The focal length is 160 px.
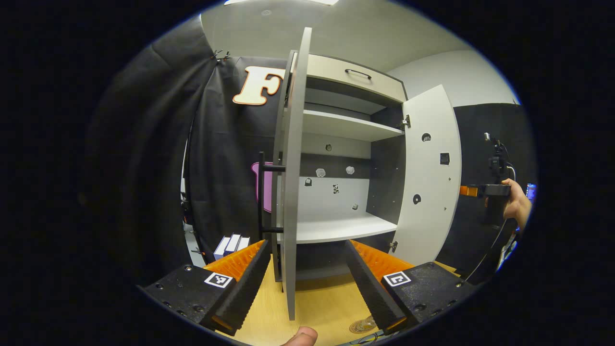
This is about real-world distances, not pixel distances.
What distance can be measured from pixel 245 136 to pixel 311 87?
0.400 meters

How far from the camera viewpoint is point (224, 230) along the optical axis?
2.273 ft

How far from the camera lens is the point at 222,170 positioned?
2.216ft

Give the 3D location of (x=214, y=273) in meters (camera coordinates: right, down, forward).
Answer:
(-0.058, 0.070, 0.065)

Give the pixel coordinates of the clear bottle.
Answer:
(369, 321)

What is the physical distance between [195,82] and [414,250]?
1250mm

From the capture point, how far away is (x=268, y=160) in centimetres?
71.8

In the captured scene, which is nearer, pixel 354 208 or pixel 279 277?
pixel 279 277

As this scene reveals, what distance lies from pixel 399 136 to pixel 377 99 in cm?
19.9

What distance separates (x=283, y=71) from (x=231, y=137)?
512 mm

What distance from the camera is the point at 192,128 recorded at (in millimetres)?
556

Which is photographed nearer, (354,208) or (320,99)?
(320,99)

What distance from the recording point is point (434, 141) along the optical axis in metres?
0.365

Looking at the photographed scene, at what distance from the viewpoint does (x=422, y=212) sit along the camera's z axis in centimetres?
40.8

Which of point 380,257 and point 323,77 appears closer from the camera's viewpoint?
point 380,257

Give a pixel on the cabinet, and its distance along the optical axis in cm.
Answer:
[346,129], 59.3 cm

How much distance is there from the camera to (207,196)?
628 millimetres

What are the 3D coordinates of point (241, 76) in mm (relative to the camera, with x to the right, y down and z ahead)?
(-350, -615, 617)

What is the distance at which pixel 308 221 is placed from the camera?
63.4 centimetres
